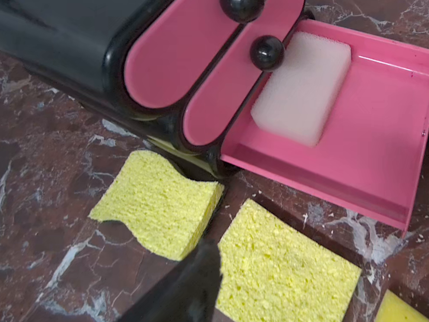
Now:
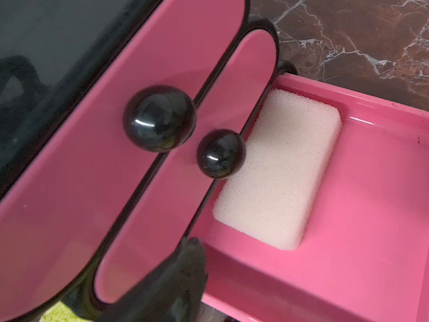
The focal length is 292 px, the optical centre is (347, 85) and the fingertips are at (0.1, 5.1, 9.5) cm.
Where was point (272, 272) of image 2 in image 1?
[295, 163]
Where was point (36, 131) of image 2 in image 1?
out of view
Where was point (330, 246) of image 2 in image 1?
[341, 143]
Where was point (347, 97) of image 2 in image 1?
[357, 37]
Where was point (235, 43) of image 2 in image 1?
out of view
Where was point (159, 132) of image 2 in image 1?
[241, 6]
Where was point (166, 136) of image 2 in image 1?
[245, 9]
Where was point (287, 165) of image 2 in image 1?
[309, 83]
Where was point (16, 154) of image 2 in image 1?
out of view
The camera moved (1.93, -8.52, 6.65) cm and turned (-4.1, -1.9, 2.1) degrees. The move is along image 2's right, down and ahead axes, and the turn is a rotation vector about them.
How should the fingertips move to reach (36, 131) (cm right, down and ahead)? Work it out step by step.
In image 1: out of view, so can't triangulate
Depth ≈ 11.3 cm
Right of the camera = (x - centre x) × depth / focal length = (36 - 347) × 11.3 / 292 = -12.0 cm
Down from the camera = (y - centre y) × depth / focal length = (131 - 85) × 11.3 / 292 = 1.8 cm
Offset = (right, down, depth) - fingertips = (-12.0, 1.8, 11.3) - (0.1, 5.1, 9.5) = (-12.1, -3.3, 1.8) cm
Would closing now pinch that exact spot? no
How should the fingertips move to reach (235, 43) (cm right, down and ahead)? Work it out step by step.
In image 1: out of view, so can't triangulate
Depth ≈ 19.7 cm
Right of the camera ≈ -7.6 cm
Down from the camera ≈ -2.6 cm
Offset = (right, down, depth) - fingertips = (-7.6, -2.6, 19.7) - (0.1, 5.1, 9.5) = (-7.7, -7.7, 10.2) cm
Would closing now pinch that exact spot? no
